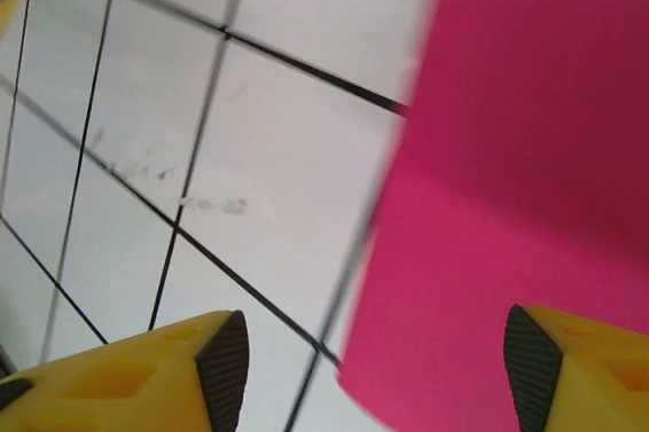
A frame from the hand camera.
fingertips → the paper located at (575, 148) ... 77 mm
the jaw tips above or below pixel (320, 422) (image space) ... above
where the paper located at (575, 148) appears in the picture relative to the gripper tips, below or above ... above
